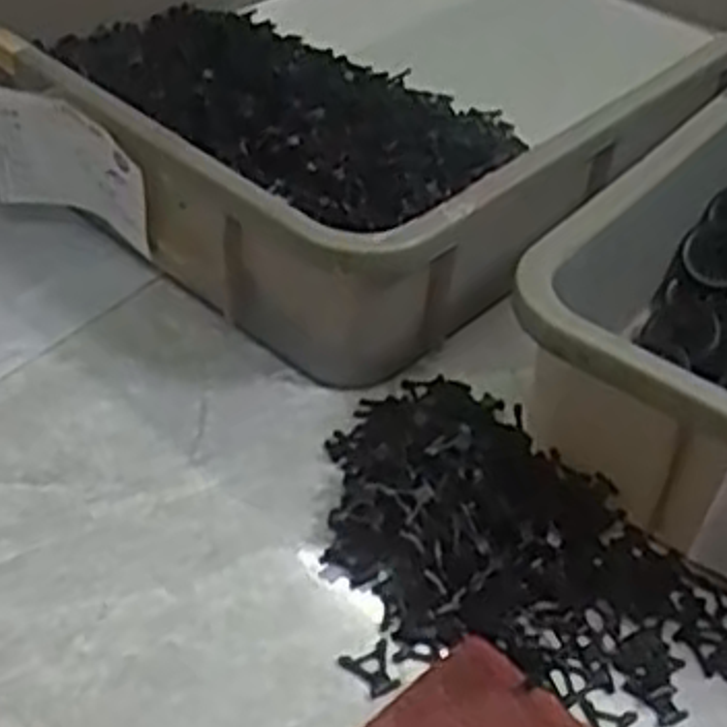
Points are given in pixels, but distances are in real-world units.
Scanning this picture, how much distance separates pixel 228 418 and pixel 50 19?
36.5cm

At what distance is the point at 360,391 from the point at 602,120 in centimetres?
18.0

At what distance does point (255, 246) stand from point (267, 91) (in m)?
0.202

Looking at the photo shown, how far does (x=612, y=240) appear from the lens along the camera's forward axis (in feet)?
1.687

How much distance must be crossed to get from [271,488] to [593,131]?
0.775 feet

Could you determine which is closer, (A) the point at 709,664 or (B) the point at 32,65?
(A) the point at 709,664

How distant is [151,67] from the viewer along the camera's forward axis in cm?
70.6

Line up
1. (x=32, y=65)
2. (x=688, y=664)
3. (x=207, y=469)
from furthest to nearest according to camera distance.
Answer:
1. (x=32, y=65)
2. (x=207, y=469)
3. (x=688, y=664)

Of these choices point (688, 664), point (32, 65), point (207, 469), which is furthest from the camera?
point (32, 65)

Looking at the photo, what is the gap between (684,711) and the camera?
0.442 meters

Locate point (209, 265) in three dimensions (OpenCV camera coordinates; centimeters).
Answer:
(-7.6, -4.9, 57.4)

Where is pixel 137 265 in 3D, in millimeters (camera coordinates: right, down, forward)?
(-122, -53, 623)

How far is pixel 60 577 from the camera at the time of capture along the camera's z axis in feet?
1.541

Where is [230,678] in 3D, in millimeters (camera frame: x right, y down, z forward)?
(-50, 117, 440)

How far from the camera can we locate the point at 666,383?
433mm

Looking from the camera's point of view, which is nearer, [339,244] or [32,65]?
[339,244]

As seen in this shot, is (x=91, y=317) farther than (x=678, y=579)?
Yes

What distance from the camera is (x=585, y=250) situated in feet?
1.634

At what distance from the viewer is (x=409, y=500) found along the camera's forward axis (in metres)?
0.472

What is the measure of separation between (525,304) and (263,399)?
148 millimetres

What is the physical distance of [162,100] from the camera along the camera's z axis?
685 millimetres

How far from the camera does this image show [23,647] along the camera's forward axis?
1.454 feet

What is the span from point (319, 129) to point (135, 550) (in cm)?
31.5
